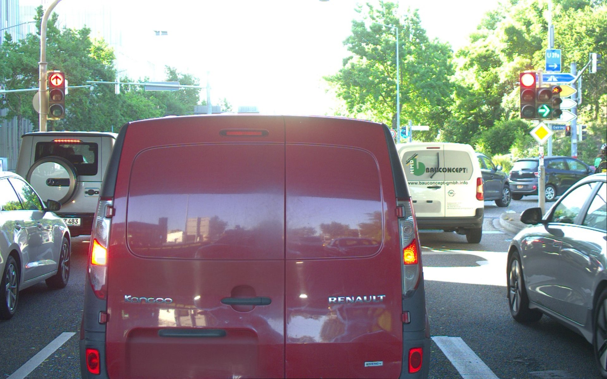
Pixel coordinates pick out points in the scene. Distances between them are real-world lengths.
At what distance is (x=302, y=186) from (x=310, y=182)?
0.15 ft

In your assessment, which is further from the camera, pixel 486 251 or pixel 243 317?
pixel 486 251

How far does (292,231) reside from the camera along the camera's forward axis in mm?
5089

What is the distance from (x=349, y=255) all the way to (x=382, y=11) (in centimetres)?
7148

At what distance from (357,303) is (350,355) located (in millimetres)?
245

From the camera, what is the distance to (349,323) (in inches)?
201

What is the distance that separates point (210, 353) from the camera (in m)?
5.05

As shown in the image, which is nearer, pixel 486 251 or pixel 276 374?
pixel 276 374

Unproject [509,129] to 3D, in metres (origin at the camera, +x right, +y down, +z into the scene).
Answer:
(15.07, -4.04, 78.50)

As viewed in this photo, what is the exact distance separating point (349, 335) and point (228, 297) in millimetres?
595

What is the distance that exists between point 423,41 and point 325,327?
71.6 m

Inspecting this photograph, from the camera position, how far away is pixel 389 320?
201 inches

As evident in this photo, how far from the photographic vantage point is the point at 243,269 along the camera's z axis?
508cm

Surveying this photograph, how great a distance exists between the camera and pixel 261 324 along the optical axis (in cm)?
506

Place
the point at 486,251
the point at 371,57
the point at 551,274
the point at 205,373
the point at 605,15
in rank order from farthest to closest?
the point at 371,57 > the point at 605,15 > the point at 486,251 > the point at 551,274 > the point at 205,373

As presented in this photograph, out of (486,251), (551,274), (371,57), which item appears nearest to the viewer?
(551,274)

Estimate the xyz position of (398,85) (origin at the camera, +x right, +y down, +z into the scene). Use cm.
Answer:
(655, -674, 7297)

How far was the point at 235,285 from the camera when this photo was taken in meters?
5.07

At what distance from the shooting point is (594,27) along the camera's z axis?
6845 cm

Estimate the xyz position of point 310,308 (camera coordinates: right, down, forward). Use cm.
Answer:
(4, 57, 508)

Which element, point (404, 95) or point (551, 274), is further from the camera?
point (404, 95)

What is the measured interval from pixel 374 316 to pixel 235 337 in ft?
2.16

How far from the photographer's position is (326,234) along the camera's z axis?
16.7 feet
